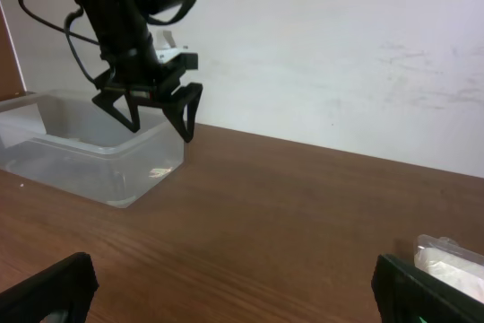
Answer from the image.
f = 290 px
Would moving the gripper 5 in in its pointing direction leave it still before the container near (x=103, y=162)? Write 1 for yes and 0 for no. 1
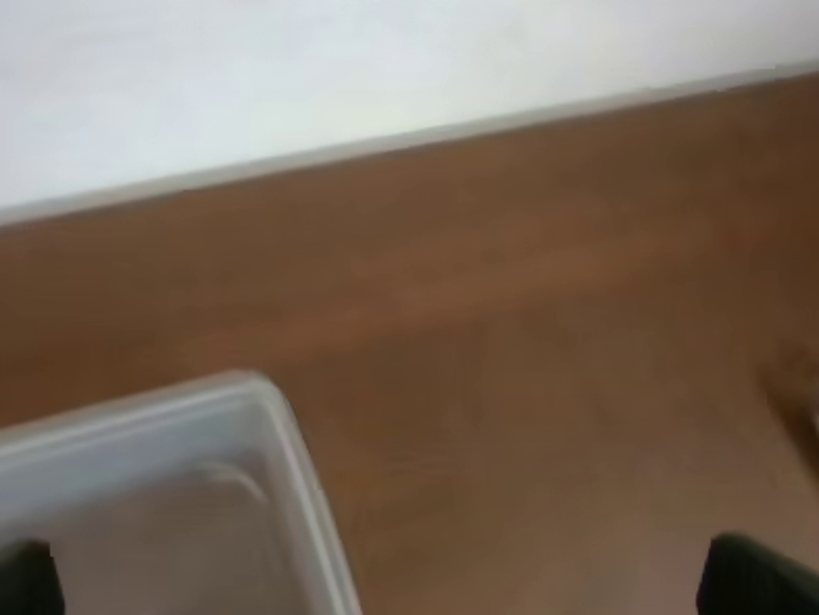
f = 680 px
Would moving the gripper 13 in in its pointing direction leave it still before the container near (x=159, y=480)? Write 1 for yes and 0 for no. 0
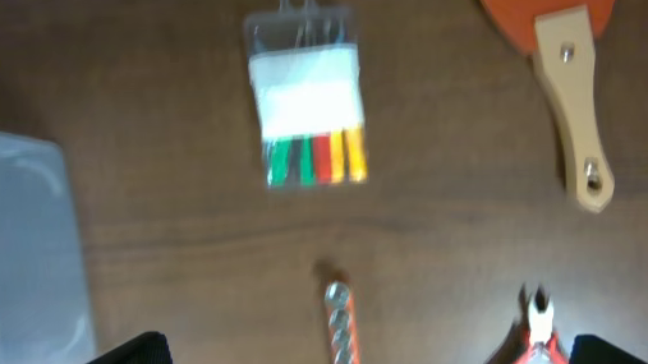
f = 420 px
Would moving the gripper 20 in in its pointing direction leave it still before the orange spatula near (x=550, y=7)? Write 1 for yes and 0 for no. 0
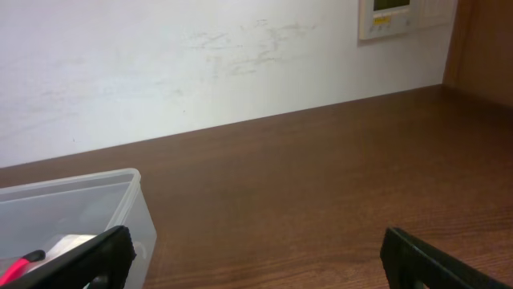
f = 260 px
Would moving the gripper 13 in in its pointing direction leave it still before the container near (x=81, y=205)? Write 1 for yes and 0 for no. 0
